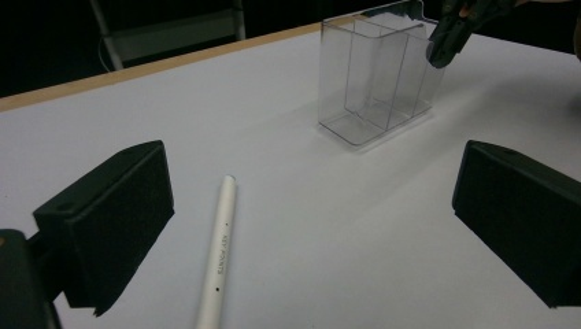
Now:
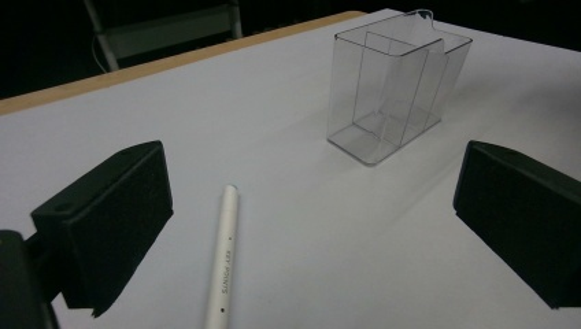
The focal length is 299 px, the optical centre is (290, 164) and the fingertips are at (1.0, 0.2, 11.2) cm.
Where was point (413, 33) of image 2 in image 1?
[404, 22]
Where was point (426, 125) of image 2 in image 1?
[415, 111]
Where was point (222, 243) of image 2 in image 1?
[219, 229]
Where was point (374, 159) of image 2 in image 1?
[363, 142]
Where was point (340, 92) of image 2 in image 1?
[329, 77]
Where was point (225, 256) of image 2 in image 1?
[221, 240]
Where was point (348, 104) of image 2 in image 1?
[338, 90]
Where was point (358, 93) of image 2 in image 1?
[348, 80]
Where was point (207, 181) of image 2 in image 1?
[206, 173]
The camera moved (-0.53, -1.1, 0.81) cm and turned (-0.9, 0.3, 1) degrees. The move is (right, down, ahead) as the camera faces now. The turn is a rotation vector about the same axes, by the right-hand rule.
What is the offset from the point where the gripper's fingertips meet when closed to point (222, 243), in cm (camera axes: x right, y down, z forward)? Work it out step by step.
In image 1: (219, 229)
Lens distortion: small
Corrected for the turn = (219, 229) rotated by (0.9, -0.3, -1) degrees = (219, 225)
Parallax in y = 225 - 243 = -18 px
Pixels from centre = 225 - 164 = 61 px
Depth = (focal length * move down - pixels from centre * move ahead) / parallax = (299 * (-1.1) - 61 * 0.81) / (-18) = (-328.9 - 49.41) / (-18) = -378.31 / (-18) = 21.0 cm
Right of the camera = (x - centre x) * depth / focal length = (222 - 290) * 21.0 / 299 = -4.8 cm
Down from the camera = (y - centre y) * depth / focal length = (243 - 164) * 21.0 / 299 = 5.5 cm
From the fingertips = (right, down, depth) - fingertips = (-4.8, 5.5, 21.0) - (1.0, 0.2, 11.2) = (-5.8, 5.3, 9.8) cm
Between the fingers? no
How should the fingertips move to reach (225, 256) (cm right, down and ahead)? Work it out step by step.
In image 1: (221, 240)
Lens distortion: small
Corrected for the turn = (221, 240) rotated by (0.9, -0.3, -1) degrees = (221, 236)
Parallax in y = 236 - 256 = -20 px
Pixels from centre = 236 - 164 = 72 px
Depth = (focal length * move down - pixels from centre * move ahead) / parallax = (299 * (-1.1) - 72 * 0.81) / (-20) = (-328.9 - 58.32) / (-20) = -387.22 / (-20) = 19.4 cm
Right of the camera = (x - centre x) * depth / focal length = (225 - 290) * 19.4 / 299 = -4.2 cm
Down from the camera = (y - centre y) * depth / focal length = (256 - 164) * 19.4 / 299 = 6.0 cm
From the fingertips = (right, down, depth) - fingertips = (-4.2, 6.0, 19.4) - (1.0, 0.2, 11.2) = (-5.2, 5.8, 8.2) cm
Between the fingers? no
